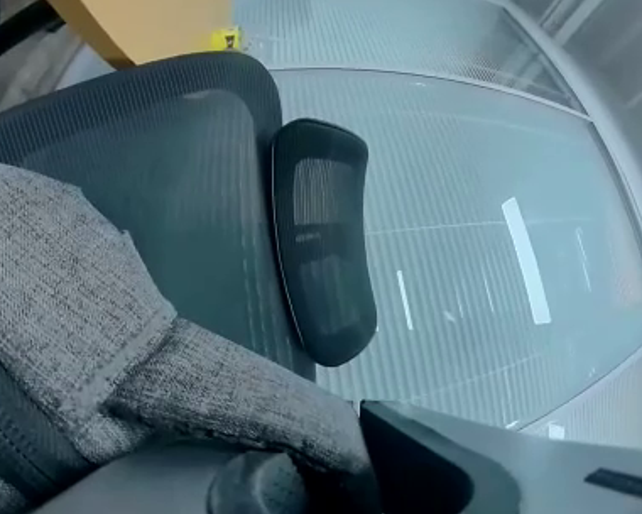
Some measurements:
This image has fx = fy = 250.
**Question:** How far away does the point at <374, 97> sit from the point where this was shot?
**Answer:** 684 mm

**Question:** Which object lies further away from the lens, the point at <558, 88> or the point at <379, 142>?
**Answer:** the point at <558, 88>

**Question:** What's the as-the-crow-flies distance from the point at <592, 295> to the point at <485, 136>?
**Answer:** 652 mm

